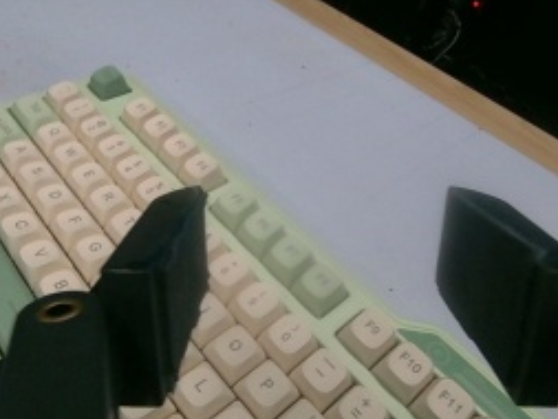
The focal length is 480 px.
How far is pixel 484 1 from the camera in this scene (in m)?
1.689

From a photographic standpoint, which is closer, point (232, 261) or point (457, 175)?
point (232, 261)

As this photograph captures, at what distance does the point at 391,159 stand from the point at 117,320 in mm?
292

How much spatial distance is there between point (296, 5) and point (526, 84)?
4.504 ft

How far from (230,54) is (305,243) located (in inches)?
9.79

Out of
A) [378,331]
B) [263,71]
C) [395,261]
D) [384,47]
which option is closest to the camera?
[378,331]

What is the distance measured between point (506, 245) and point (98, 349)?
68mm

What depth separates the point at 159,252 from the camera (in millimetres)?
75

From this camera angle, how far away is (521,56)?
5.300 ft

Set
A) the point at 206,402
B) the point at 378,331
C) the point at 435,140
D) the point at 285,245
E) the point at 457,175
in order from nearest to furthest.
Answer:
the point at 206,402, the point at 378,331, the point at 285,245, the point at 457,175, the point at 435,140

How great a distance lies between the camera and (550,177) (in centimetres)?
36.0

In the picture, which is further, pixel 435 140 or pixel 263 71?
pixel 263 71

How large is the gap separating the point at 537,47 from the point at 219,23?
4.868 feet

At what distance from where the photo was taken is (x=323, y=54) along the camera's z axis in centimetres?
43.9

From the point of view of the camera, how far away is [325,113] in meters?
0.369

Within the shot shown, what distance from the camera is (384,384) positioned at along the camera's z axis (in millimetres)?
180

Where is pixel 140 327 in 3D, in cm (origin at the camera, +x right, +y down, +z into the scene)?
(-2.1, 1.8, 7.2)

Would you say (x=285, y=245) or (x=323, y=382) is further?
(x=285, y=245)

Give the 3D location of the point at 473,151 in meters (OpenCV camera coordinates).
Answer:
(0.150, -0.045, 0.367)

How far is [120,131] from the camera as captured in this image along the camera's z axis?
0.259m

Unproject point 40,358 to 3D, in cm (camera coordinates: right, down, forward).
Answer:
(-3.0, 1.9, 6.1)

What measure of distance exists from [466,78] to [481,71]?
5.8 cm

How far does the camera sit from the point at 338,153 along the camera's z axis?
0.335 m
